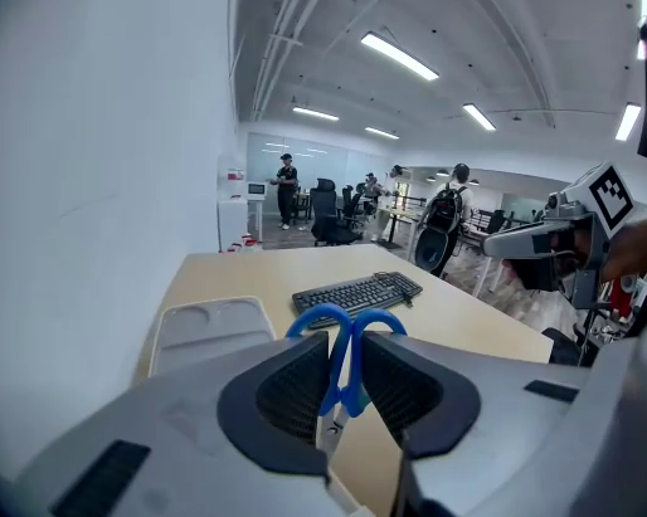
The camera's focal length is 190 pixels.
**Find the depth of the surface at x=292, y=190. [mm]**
3898

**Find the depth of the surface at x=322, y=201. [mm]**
2430

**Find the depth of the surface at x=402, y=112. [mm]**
4202

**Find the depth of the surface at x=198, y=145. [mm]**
808

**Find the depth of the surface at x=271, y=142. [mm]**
4489

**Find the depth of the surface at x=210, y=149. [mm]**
1170

